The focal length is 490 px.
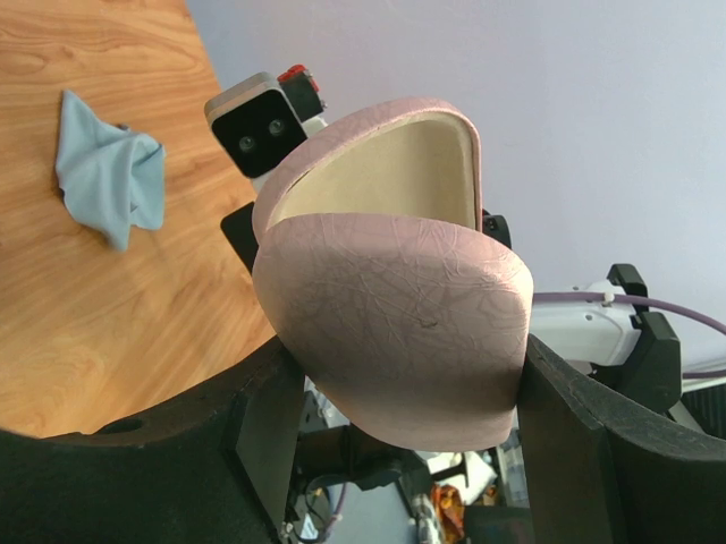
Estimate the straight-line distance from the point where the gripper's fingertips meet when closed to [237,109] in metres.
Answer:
0.17

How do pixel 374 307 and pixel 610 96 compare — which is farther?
pixel 610 96

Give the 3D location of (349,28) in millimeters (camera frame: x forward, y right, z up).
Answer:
(661, -16, 326)

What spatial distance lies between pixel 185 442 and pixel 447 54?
68.2 cm

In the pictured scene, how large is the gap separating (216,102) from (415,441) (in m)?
0.20

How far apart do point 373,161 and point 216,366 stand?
1.281 ft

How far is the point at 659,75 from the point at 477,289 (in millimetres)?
714

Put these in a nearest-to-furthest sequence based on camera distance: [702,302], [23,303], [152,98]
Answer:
[23,303], [152,98], [702,302]

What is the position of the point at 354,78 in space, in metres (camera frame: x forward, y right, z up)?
(0.685, -0.010, 0.268)

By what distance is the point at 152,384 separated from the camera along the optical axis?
0.39m

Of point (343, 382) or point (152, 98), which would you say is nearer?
point (343, 382)

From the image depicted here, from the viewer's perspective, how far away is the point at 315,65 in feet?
2.25

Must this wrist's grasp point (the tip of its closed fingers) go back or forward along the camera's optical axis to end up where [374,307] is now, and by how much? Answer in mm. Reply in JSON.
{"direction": "back", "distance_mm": 51}

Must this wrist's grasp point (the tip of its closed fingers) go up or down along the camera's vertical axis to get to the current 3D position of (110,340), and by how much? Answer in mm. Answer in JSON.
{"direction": "down", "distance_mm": 28}

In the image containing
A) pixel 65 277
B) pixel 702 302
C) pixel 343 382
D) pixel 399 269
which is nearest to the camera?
pixel 399 269

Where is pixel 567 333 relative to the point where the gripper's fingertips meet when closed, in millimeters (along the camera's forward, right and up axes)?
(238, 153, -31)

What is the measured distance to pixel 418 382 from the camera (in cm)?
11.1

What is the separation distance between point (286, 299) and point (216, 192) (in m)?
0.49

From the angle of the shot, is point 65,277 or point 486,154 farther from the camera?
point 486,154

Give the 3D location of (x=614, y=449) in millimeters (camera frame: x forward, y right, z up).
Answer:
(71, 39, -27)

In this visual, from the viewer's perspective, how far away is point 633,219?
0.71m

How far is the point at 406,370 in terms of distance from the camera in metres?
0.11

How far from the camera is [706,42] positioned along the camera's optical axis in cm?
60.2

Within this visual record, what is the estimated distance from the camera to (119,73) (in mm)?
454

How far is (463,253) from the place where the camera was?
87 mm

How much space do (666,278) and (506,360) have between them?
0.79 m

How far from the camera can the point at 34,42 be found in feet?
1.21
